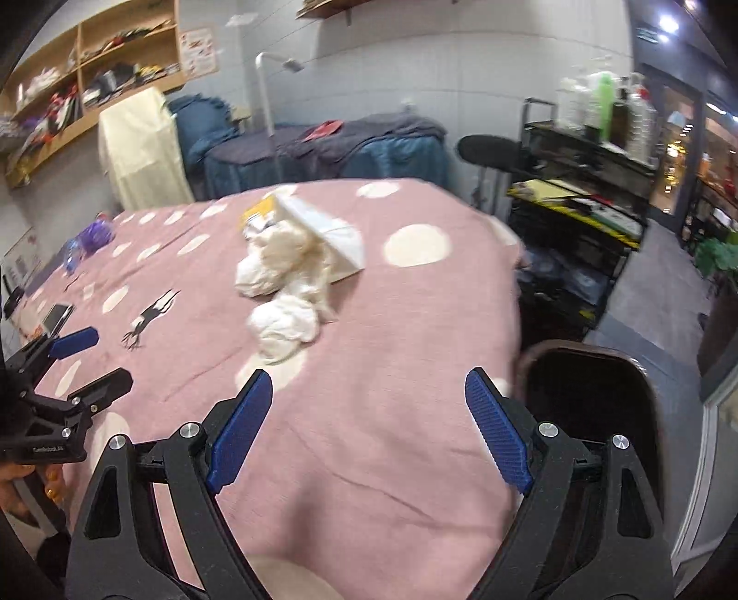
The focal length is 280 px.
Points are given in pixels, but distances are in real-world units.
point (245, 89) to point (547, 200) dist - 3.029 m.
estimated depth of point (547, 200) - 0.475 m.
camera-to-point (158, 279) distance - 0.358 m.
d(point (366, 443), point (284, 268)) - 0.173 m.
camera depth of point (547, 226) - 0.628 m.
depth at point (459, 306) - 0.229 m.
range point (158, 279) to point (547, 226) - 0.864 m.
